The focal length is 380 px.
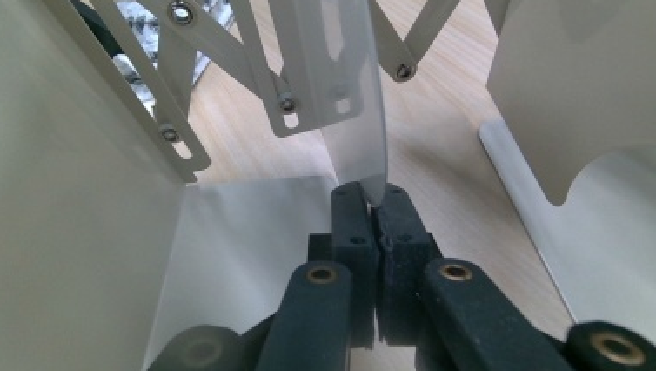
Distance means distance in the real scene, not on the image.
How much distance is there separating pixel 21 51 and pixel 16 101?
0.02 metres

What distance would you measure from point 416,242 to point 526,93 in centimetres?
13.1

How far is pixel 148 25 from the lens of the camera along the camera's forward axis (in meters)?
0.27

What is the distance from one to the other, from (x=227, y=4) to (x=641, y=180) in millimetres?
302

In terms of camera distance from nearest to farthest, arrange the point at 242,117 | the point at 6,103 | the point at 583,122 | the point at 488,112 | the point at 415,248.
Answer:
the point at 415,248 < the point at 6,103 < the point at 583,122 < the point at 488,112 < the point at 242,117

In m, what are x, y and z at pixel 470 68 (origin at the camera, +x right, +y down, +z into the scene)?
(0.089, -0.072, 0.234)

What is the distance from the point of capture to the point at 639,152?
0.19 meters

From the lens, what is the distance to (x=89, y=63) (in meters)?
0.15

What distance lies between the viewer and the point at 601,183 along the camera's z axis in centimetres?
18.1

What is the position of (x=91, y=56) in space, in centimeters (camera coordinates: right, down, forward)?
(-9.2, -5.0, 14.7)

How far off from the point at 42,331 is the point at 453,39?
10.30 inches

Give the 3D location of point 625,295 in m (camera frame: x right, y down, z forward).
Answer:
(0.123, 0.045, 0.153)

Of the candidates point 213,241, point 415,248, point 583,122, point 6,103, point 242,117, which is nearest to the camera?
point 415,248

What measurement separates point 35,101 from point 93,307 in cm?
7.4

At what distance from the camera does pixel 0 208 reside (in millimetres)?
108

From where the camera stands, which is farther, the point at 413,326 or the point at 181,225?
the point at 181,225

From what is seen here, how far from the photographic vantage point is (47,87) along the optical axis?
128 millimetres

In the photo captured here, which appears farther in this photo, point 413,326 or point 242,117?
point 242,117

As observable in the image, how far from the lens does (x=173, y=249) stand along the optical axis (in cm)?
19.3

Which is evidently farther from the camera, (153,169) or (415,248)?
(153,169)

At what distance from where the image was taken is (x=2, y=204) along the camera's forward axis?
0.11 metres

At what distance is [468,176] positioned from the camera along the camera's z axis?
0.19 m

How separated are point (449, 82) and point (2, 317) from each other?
9.07 inches
